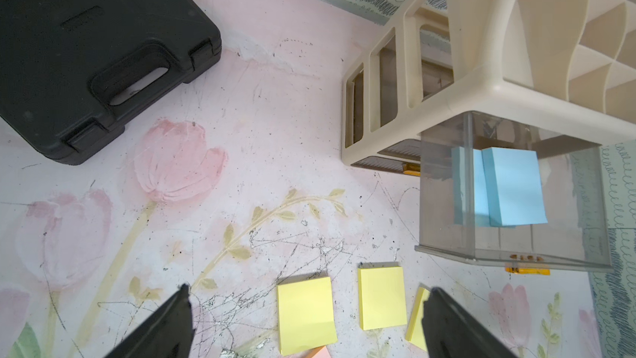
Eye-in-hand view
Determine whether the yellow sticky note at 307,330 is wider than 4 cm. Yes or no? Yes
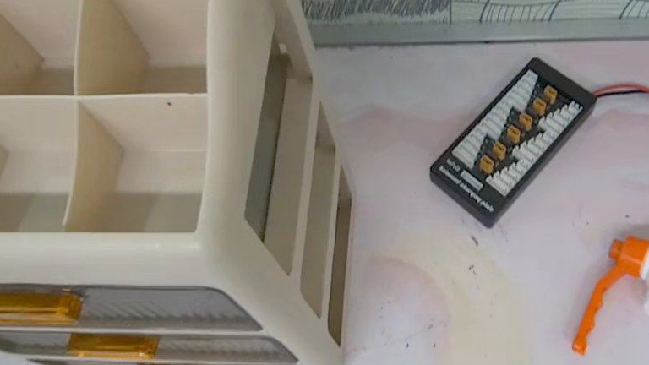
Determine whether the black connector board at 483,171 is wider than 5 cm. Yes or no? Yes
